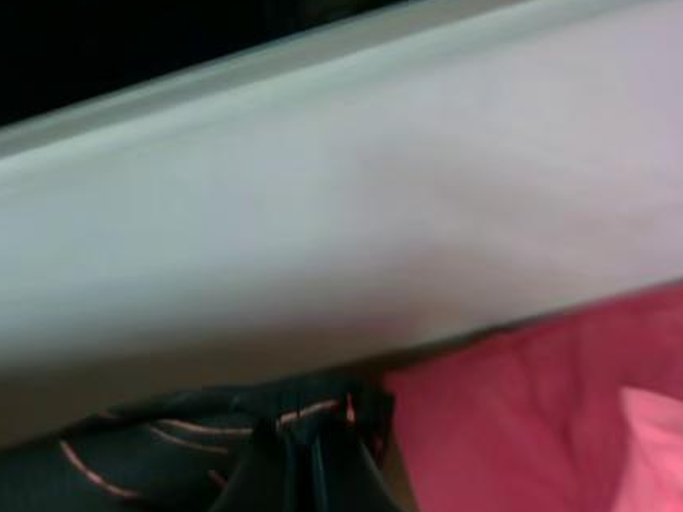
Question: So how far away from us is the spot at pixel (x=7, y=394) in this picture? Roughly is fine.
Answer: 54 centimeters

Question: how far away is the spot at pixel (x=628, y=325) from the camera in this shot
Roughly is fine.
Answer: 58 centimeters

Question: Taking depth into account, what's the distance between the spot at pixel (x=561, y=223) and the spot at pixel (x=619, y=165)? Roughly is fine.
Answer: 7 centimeters

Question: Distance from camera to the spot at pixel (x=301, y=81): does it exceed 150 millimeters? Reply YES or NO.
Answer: YES

